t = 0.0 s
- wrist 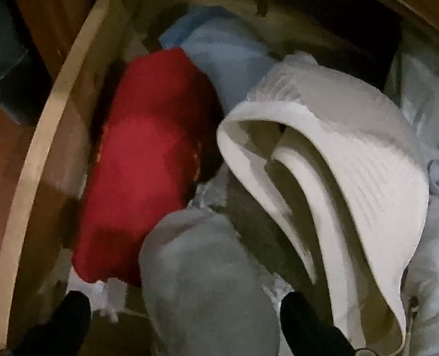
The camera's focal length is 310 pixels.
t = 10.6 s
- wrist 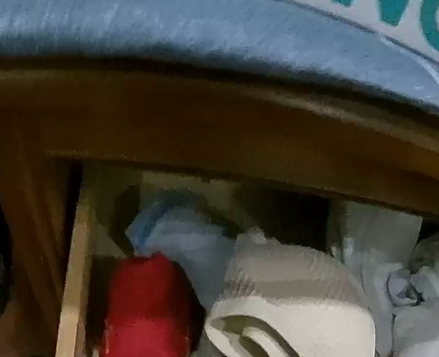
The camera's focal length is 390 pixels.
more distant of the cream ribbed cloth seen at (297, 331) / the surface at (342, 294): The surface at (342, 294).
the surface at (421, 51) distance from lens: 14.3cm.
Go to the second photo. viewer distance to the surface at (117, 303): 22.4cm.
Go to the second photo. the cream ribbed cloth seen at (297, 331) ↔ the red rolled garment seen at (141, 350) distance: 9.3cm.
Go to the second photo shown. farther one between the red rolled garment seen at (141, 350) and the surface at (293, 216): The surface at (293, 216).
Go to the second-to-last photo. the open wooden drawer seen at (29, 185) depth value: 11.3cm.
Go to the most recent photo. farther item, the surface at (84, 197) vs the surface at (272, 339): The surface at (84, 197).
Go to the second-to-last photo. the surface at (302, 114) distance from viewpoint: 10.1cm.
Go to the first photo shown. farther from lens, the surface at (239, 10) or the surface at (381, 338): The surface at (239, 10).
